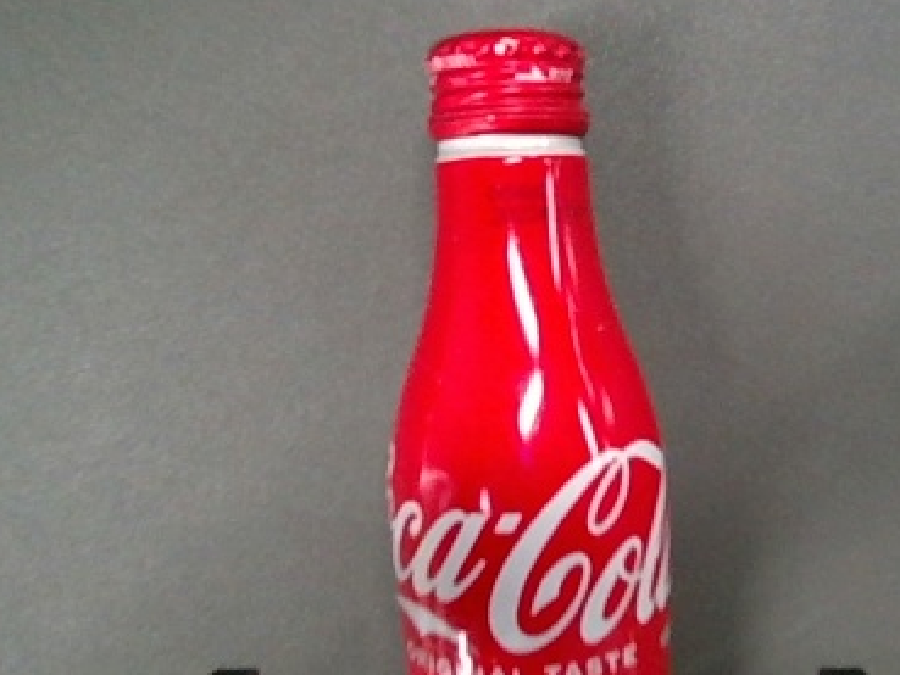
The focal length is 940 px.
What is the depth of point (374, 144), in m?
0.193
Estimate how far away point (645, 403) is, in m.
0.166
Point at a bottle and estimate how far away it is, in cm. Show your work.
Pixel: (532, 512)
Edges: (392, 494), (668, 486)
Size in the image = sqrt((668 - 392)**2 + (494 - 486)**2) = 276 px
True size ~ 4.7 cm
Distance from the camera = focal length * true size / size in the image = 940 * 4.7 / 276 = 16.0 cm
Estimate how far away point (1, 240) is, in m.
0.195
